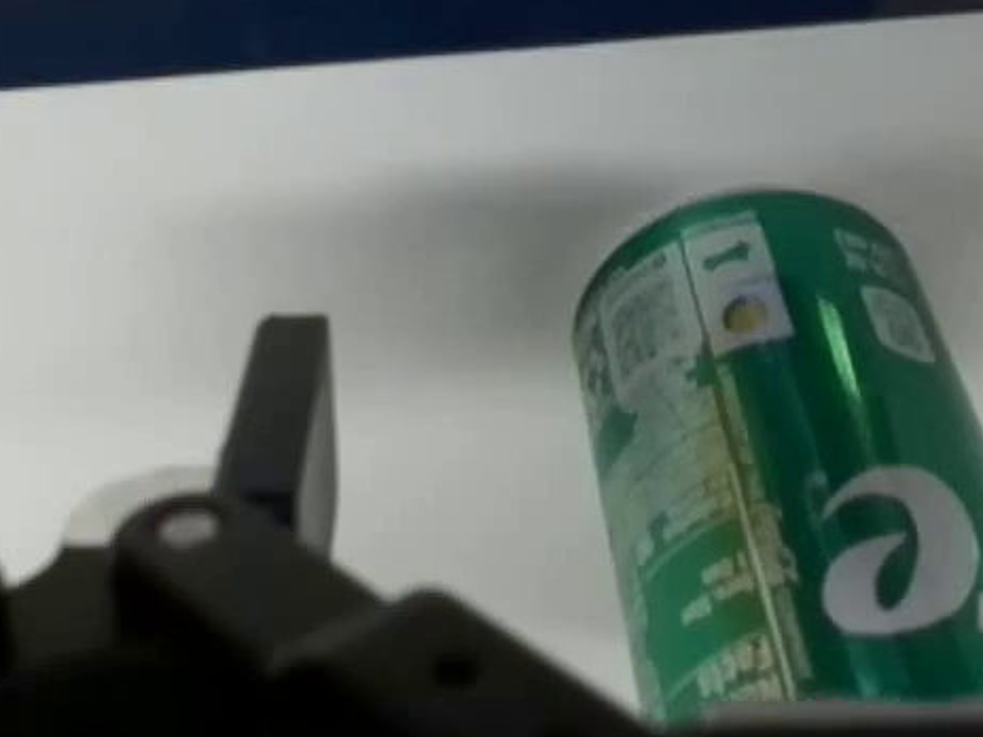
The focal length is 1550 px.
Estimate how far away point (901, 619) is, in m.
0.186
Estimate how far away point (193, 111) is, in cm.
22.8
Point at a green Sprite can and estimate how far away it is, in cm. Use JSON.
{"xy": [825, 555], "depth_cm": 19.3}
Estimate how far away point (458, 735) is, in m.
0.085
